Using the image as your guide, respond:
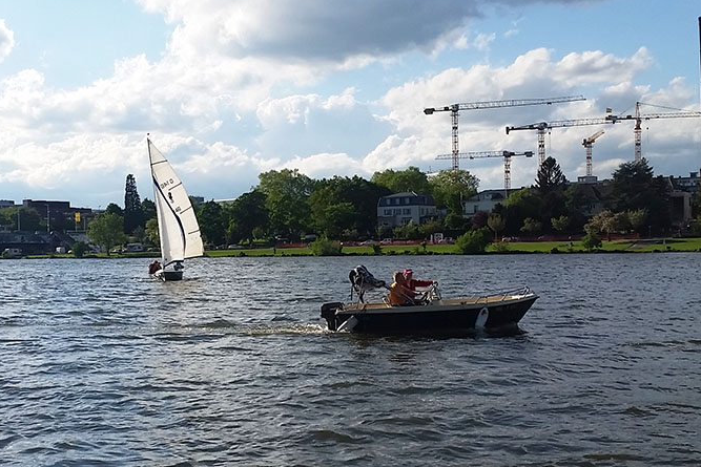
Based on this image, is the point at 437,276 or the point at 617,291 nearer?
the point at 617,291

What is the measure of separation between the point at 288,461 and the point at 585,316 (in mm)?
24391

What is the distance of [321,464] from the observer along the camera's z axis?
1426cm

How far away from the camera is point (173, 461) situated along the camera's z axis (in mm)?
14481

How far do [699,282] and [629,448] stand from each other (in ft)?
139

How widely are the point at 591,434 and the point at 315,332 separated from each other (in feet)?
56.2

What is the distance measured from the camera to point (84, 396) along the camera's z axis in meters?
20.3

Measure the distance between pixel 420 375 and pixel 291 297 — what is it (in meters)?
28.2

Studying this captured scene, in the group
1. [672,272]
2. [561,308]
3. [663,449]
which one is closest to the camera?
[663,449]

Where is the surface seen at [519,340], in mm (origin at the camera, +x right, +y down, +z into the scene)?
(6143, 3893, 27903)

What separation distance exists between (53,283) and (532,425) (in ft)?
226

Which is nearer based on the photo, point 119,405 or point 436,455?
point 436,455

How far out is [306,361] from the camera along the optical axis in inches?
971

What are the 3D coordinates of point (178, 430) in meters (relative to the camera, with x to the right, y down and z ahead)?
(-3.72, 4.27, 16.61)

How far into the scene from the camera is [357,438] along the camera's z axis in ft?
51.9

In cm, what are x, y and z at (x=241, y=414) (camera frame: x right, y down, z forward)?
(-255, 421, 1790)

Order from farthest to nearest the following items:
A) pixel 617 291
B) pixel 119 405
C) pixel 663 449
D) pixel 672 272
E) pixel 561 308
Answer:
pixel 672 272 → pixel 617 291 → pixel 561 308 → pixel 119 405 → pixel 663 449

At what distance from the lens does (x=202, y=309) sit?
43.1 meters

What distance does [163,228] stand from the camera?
6506 centimetres

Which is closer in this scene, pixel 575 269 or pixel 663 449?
pixel 663 449

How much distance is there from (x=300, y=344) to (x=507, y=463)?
15.1 m

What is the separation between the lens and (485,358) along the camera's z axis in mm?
24294

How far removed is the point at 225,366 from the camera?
24.0 metres
